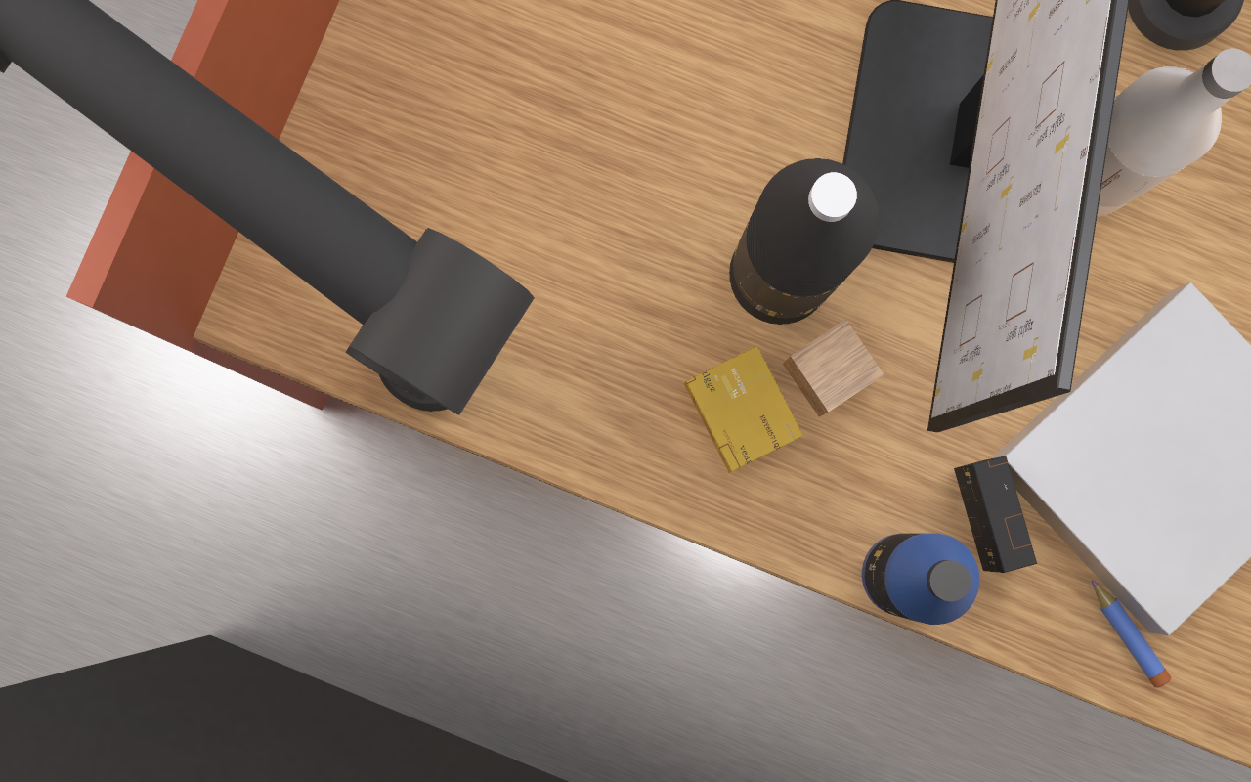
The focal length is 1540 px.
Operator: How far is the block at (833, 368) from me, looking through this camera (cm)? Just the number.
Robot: 127
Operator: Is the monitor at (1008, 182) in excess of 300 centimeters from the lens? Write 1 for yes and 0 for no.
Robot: 0
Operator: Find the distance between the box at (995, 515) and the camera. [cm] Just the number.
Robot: 125
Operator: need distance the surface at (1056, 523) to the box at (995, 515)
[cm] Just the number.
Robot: 8
